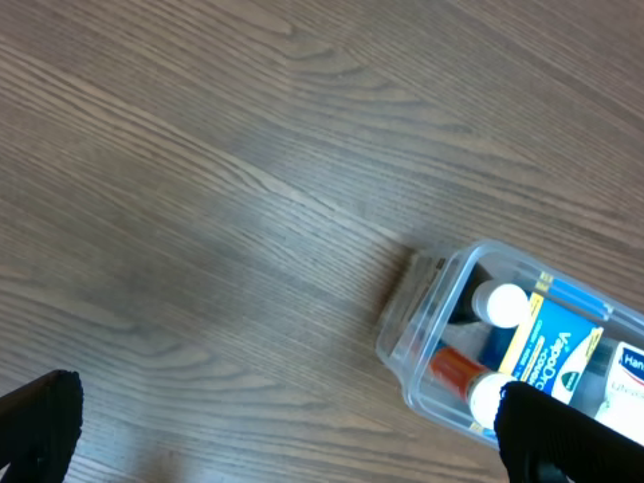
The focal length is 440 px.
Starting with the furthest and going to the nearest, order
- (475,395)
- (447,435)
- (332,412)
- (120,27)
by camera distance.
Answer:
(447,435)
(332,412)
(120,27)
(475,395)

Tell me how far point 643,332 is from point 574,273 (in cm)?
10.5

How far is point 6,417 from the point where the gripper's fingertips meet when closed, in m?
0.052

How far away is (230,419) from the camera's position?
0.369m

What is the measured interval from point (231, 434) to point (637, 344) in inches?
14.74

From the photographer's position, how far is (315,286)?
381mm

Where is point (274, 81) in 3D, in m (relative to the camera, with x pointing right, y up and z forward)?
(-0.040, 0.134, 0.363)

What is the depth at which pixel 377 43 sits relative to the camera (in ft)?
1.254

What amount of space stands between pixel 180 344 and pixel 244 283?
0.073 metres

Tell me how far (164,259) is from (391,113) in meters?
0.232

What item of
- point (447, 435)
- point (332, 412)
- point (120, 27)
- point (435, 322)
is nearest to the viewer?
point (435, 322)

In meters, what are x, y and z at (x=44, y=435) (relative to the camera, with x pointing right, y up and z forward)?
(-0.052, -0.037, 0.078)

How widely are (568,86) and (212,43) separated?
33.2 cm

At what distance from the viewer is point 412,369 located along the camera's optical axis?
0.986 feet

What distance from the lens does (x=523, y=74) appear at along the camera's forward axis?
41.7 centimetres

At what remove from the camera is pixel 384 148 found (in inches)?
15.30

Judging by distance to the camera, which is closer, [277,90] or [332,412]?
[277,90]

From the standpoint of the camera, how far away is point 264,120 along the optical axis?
0.363 meters

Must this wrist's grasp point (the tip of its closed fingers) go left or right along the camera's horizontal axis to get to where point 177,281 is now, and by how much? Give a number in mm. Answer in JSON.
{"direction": "left", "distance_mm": 111}

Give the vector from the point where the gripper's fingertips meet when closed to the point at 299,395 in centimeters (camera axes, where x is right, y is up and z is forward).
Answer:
(-1.2, -10.1, 28.8)

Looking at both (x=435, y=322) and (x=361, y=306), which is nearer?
(x=435, y=322)

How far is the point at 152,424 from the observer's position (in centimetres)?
35.4

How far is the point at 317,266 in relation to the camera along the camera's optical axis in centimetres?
38.0

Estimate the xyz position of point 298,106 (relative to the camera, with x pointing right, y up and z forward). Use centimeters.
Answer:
(-2.1, 11.4, 36.9)

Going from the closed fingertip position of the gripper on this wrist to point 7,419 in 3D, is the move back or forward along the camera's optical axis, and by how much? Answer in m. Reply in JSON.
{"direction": "back", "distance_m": 0.028}

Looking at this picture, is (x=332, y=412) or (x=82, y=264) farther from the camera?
(x=332, y=412)

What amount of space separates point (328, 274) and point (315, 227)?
42 mm
